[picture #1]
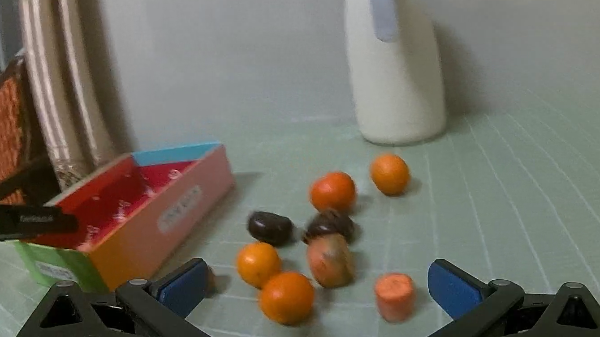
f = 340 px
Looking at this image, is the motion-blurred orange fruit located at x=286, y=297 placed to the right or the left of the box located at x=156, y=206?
right
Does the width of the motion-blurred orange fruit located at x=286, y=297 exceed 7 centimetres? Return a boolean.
false
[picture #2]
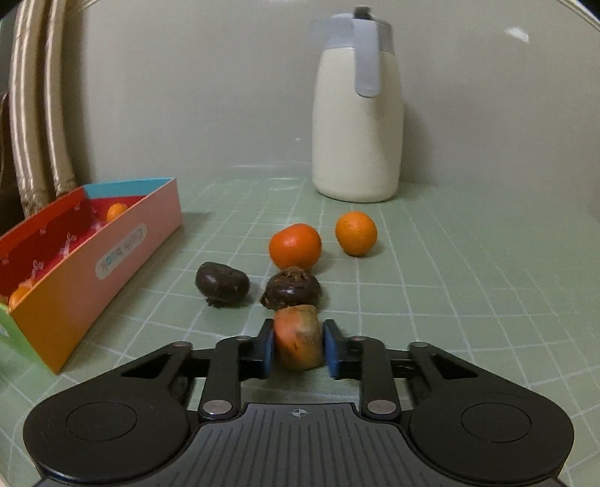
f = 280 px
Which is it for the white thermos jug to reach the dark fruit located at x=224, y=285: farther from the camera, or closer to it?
closer
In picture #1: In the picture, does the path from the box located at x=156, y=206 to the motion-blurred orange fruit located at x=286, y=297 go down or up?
down
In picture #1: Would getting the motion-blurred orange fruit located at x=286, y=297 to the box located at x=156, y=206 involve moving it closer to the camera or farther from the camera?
farther
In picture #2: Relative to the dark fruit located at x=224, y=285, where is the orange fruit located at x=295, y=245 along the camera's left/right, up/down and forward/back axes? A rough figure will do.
right by 5 centimetres, up by 3 centimetres, forward by 3 centimetres
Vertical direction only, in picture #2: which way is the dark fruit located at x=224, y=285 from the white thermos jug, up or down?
down
